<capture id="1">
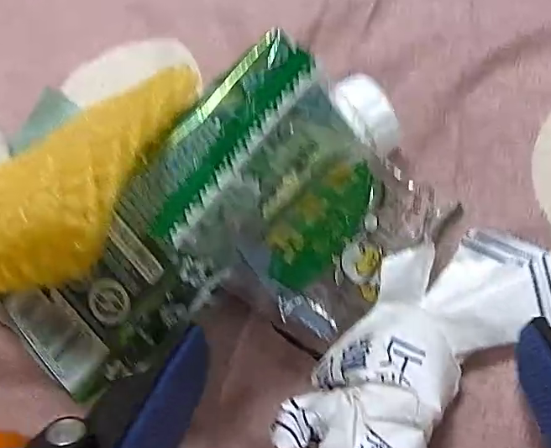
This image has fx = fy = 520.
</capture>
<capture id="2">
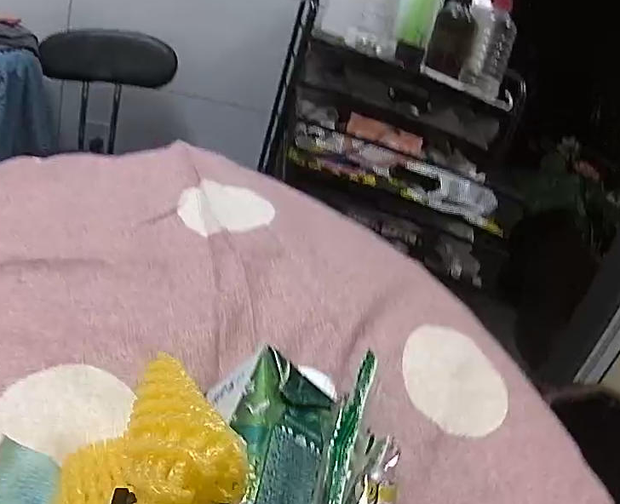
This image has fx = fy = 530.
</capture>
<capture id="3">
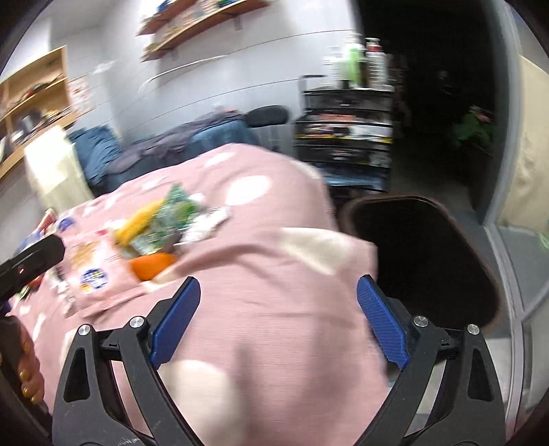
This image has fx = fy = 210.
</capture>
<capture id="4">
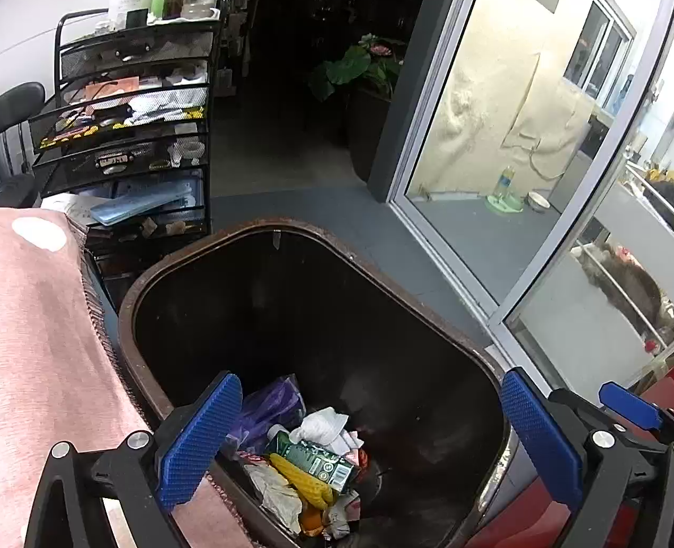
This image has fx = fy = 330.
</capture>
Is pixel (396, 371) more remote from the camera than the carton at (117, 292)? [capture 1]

no

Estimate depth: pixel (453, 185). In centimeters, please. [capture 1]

15.5 centimetres

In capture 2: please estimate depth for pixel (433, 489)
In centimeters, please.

21.4 centimetres

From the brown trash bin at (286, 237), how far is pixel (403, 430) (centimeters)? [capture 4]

25.0 centimetres

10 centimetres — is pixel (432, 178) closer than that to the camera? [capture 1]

no

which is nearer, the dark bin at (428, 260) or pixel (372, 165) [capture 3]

the dark bin at (428, 260)

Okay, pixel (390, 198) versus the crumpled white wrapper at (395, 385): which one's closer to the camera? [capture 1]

the crumpled white wrapper at (395, 385)

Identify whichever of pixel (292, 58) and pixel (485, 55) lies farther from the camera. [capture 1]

pixel (485, 55)

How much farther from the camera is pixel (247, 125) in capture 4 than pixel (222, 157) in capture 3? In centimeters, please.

175.1 centimetres

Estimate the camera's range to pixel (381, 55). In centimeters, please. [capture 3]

51.3 centimetres

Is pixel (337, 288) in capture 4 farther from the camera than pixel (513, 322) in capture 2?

no

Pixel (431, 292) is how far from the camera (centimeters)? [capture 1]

13.3 centimetres

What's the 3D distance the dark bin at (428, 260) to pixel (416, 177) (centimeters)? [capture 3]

179.8 centimetres

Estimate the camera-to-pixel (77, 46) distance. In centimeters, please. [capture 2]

104.8 centimetres

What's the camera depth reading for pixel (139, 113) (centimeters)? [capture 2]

123.6 centimetres

